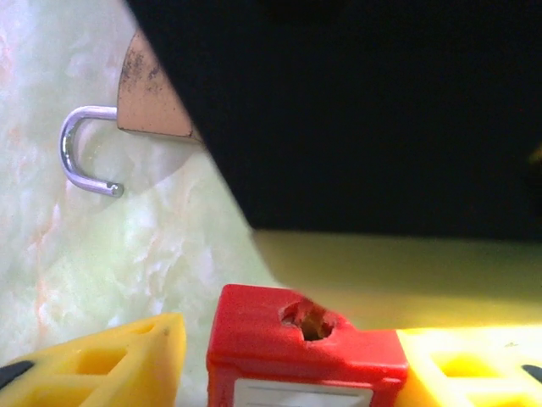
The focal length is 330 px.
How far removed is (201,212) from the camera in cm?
13.1

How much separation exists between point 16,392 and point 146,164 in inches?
4.06

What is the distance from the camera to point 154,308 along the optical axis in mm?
135

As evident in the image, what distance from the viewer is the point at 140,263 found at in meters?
0.140

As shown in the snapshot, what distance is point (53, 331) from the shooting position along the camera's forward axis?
0.511 feet

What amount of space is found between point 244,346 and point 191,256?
0.240ft

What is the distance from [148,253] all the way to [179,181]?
3.3cm

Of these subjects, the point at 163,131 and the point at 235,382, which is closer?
the point at 235,382

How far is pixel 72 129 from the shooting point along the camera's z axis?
6.17 inches

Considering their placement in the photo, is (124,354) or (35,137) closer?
(124,354)

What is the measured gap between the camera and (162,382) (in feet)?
0.243

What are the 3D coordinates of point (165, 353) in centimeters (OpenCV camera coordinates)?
(-2.4, 3.4, 7.6)

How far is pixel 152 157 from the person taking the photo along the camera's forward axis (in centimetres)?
14.5

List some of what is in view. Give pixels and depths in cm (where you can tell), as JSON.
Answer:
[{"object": "brass padlock", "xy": [148, 93], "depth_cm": 12.7}, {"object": "dark blurred bulk", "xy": [364, 110]}]

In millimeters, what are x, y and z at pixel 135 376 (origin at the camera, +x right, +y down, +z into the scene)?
(-25, 32, 61)

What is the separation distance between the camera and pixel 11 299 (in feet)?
0.559

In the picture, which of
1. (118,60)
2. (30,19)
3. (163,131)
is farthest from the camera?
(30,19)

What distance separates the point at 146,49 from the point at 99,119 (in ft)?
0.161
